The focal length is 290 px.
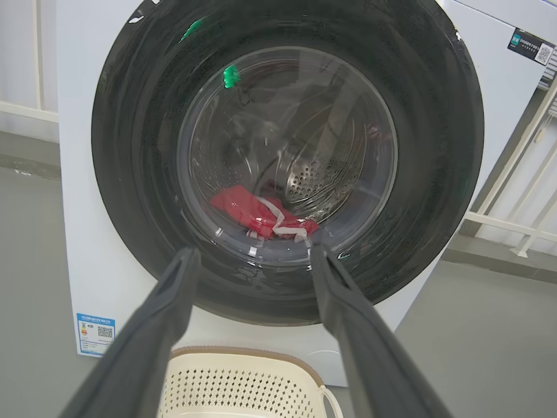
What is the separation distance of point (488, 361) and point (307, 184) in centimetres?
80.0

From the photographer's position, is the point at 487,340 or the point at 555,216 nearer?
the point at 487,340

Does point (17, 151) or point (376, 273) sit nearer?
point (376, 273)

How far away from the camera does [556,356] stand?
909mm

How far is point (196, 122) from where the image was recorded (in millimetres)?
356

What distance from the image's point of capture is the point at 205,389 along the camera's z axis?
1.594 ft

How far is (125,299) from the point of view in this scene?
17.66 inches

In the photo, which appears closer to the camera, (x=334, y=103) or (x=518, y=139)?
(x=334, y=103)

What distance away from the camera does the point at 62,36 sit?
0.910 feet

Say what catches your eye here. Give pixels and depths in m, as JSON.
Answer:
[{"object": "door", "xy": [136, 146], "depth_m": 0.321}]

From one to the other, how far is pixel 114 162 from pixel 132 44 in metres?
0.130

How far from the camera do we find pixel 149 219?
356 mm

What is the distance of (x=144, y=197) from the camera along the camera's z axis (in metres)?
0.345

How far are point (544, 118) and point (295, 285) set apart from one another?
1.303 metres

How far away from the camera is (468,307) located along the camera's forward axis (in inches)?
40.64

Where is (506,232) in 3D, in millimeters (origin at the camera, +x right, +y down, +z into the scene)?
(1073, 111, 1379)

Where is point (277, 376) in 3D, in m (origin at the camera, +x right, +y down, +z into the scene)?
(-0.003, 0.291, 0.498)

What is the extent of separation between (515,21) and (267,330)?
0.549m
